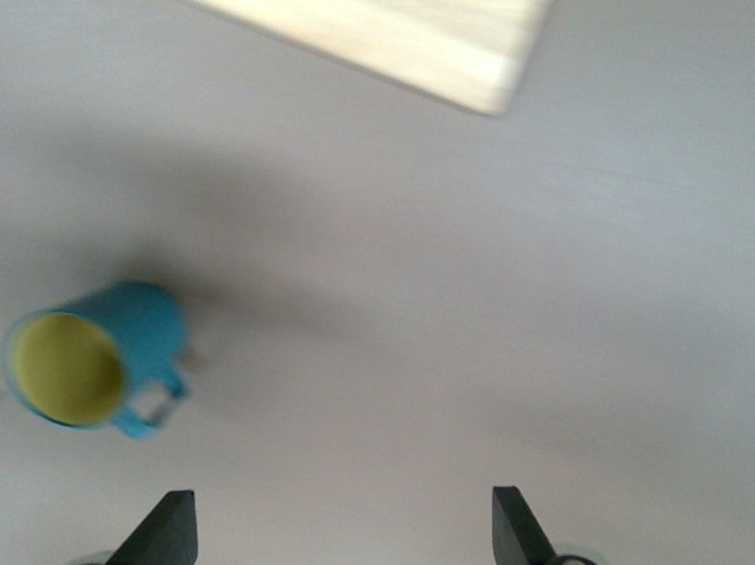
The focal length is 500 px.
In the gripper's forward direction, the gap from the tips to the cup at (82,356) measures 0.192 m.
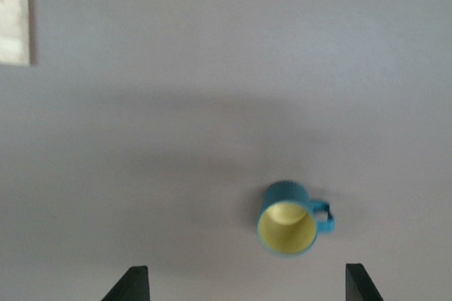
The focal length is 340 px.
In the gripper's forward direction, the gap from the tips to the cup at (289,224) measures 0.362 m.
